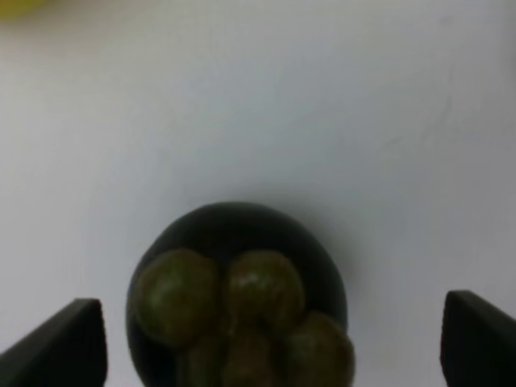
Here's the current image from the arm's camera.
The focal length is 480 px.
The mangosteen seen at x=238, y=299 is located 11 millimeters from the end effector's fingertips.
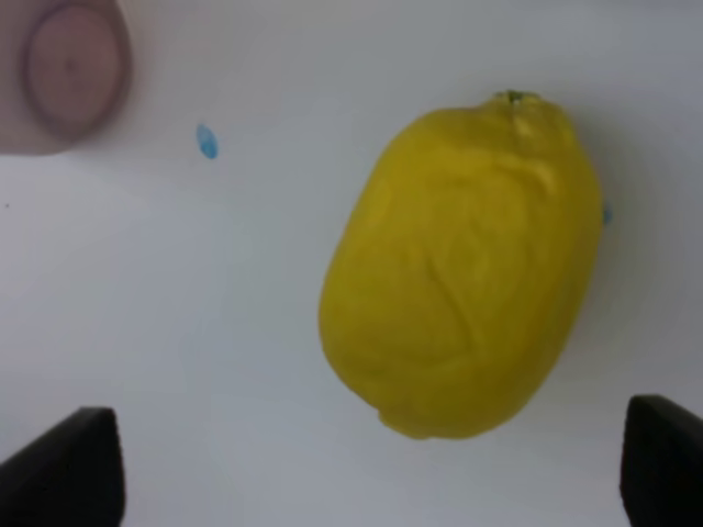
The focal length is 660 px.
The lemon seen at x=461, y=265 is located 45 millimeters from the end effector's fingertips.
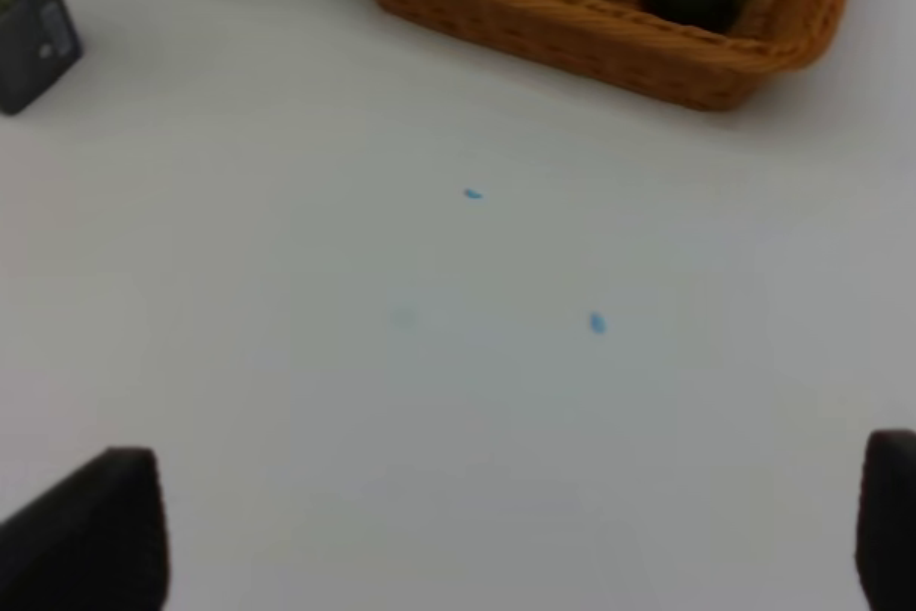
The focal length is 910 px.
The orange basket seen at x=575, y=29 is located 409 millimeters from the end effector's fingertips.
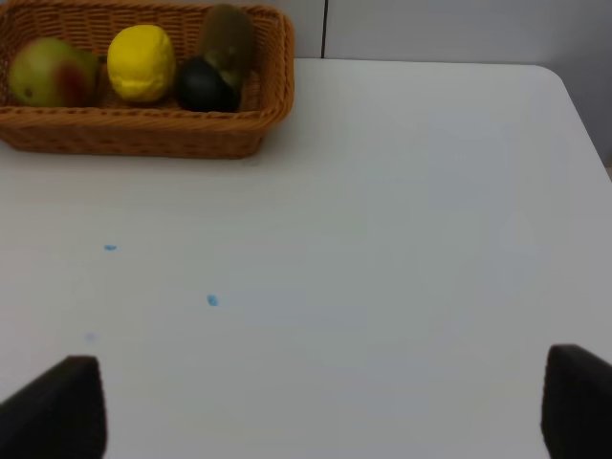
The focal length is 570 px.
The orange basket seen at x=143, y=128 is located 413 millimeters from the end effector's fingertips.
